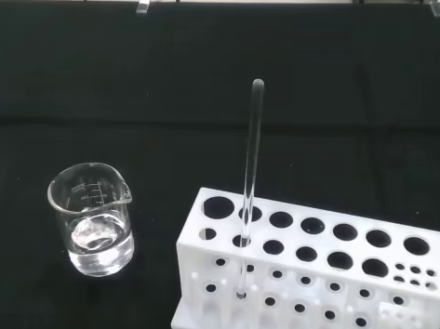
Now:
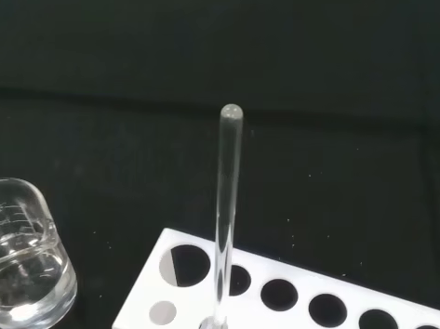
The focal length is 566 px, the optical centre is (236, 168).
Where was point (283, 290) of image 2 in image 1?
[283, 217]
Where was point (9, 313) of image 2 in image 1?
[93, 256]
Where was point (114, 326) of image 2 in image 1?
[178, 243]
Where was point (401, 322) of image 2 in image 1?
[359, 229]
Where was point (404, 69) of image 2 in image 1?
[353, 91]
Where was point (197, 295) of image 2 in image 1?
[228, 222]
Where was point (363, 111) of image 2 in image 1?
[326, 120]
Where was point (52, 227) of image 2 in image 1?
[126, 188]
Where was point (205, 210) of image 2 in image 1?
hidden
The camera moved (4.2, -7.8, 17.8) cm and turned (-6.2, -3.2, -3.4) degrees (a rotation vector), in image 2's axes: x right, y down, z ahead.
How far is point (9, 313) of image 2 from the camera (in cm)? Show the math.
Same point in image 1: (93, 256)
Lens distortion: small
With the camera's turn undone = (93, 256) rotated by (6.2, 3.2, 3.4) degrees = (124, 186)
Shift in y = 186 - 313 = -127 px
Pixels from centre = 186 - 168 = 18 px
Depth = (focal length * move down - pixels from centre * move ahead) / shift = (566 * (-7.8) - 18 * 17.8) / (-127) = (-4414.8 - 320.4) / (-127) = -4735.2 / (-127) = 37.3 cm
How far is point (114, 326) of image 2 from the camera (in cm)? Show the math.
Same point in image 1: (178, 243)
Lens distortion: small
With the camera's turn undone = (178, 243) rotated by (6.2, 3.2, 3.4) degrees = (208, 179)
Shift in y = 179 - 326 = -147 px
Pixels from centre = 179 - 168 = 11 px
Depth = (focal length * move down - pixels from centre * move ahead) / shift = (566 * (-7.8) - 11 * 17.8) / (-147) = (-4414.8 - 195.8) / (-147) = -4610.6 / (-147) = 31.4 cm
